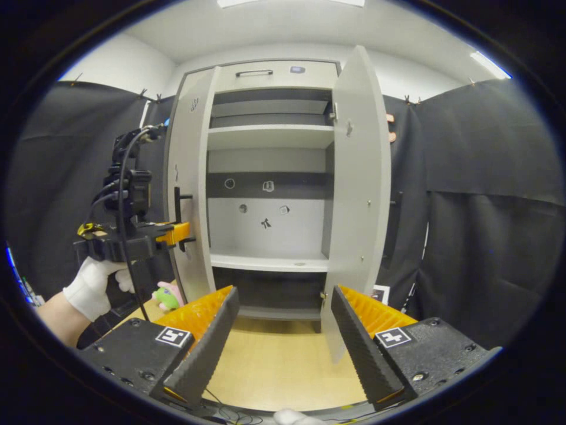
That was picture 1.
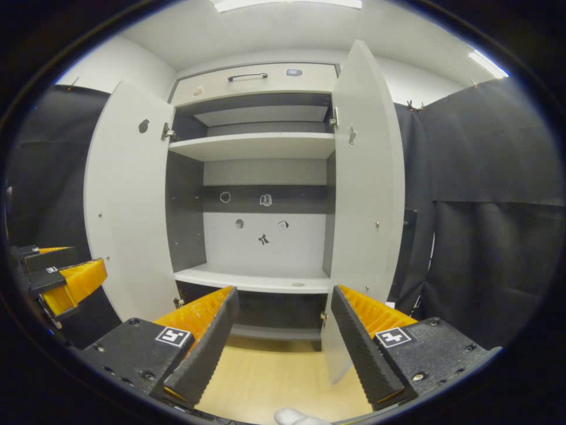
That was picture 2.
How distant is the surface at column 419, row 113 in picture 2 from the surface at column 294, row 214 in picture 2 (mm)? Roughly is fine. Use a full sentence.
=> The distance of the surface at column 294, row 214 in picture 2 from the surface at column 419, row 113 in picture 2 is about 1158 mm.
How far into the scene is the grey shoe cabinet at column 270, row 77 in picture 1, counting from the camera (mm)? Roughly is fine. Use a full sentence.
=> The distance between the lens and the grey shoe cabinet at column 270, row 77 in picture 1 is 415 mm.
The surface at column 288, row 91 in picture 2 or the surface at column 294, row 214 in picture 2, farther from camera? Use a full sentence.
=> Between the surface at column 288, row 91 in picture 2 and the surface at column 294, row 214 in picture 2, the more distant from the lens is the surface at column 294, row 214 in picture 2.
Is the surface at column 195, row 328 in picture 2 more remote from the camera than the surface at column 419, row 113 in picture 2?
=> No.
